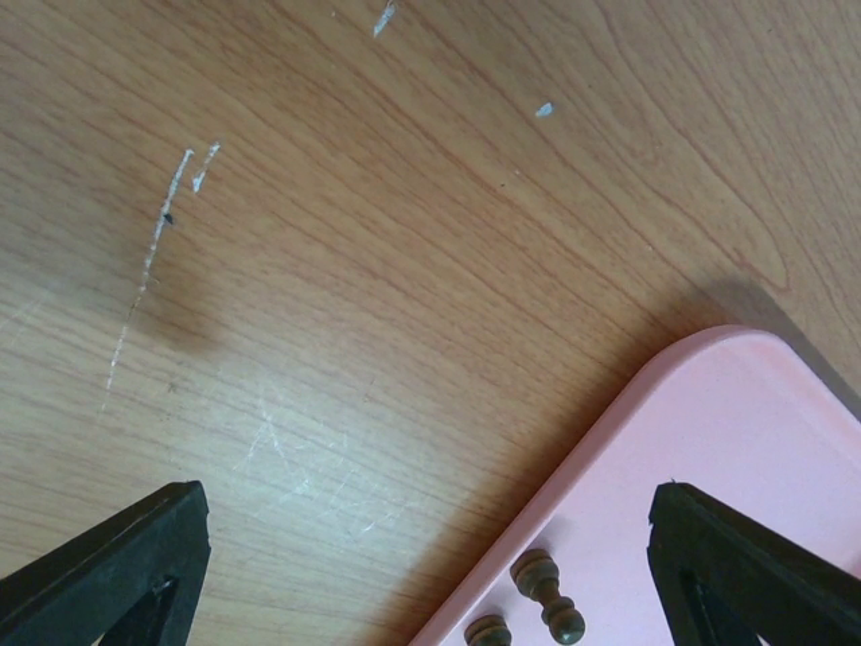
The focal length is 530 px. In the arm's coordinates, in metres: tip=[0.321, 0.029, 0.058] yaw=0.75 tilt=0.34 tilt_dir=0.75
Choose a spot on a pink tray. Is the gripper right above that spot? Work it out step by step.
Pink tray: pixel (728, 416)
Going straight down, the gripper lands at: (370, 389)
Gap right in the image ≈ 0.124 m
Gap up in the image ≈ -0.034 m
Image right, in the arm's axes = (cos(yaw), sin(yaw)) = (cos(0.75), sin(0.75)) = (0.732, 0.682)
Image up, in the arm's axes = (-sin(yaw), cos(yaw)) = (-0.682, 0.732)
Move = gap right × image right + gap up × image up = 0.124 × (0.732, 0.682) + (-0.034) × (-0.682, 0.732) = (0.114, 0.060) m
Goal = tip + move = (0.321, 0.029) + (0.114, 0.060) = (0.435, 0.089) m
Length of the move = √(0.114² + 0.060²) = 0.129 m
Lined up (within 0.02 m)? 0.129 ≥ 0.02, so no
